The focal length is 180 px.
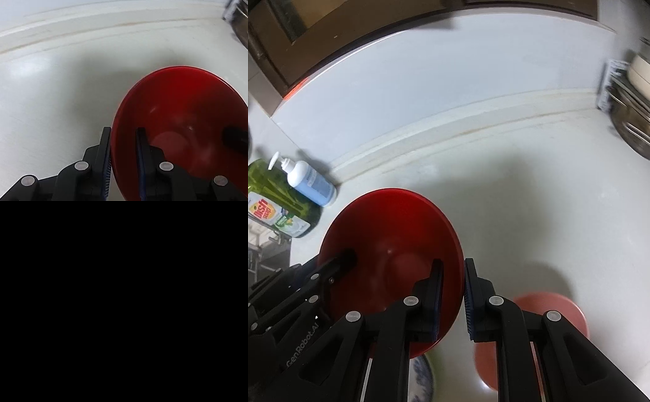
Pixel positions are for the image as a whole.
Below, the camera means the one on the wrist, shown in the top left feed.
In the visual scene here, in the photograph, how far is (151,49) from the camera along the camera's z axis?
1.177ft

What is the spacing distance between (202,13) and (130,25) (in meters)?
0.248

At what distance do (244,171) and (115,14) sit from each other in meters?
0.376

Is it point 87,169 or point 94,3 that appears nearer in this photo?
point 87,169

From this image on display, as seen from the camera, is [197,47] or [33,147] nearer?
[33,147]

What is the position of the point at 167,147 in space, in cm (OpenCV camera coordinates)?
(3.8, 4.2, 15.0)

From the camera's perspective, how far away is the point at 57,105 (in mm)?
264

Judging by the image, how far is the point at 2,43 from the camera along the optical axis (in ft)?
0.971

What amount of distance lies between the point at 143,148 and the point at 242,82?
1.339 ft

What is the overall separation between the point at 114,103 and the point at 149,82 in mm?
163

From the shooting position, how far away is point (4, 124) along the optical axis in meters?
0.229

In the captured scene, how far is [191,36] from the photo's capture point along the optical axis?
1.350 ft

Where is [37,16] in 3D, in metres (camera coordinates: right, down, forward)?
(-0.173, -0.164, 0.293)

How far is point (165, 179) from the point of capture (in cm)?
7.0

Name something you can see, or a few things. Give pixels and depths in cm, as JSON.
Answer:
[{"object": "red bowl", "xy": [185, 122], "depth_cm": 15.3}]

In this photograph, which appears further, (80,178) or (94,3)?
(94,3)

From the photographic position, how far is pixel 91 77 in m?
0.299

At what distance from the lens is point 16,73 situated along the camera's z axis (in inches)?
10.81
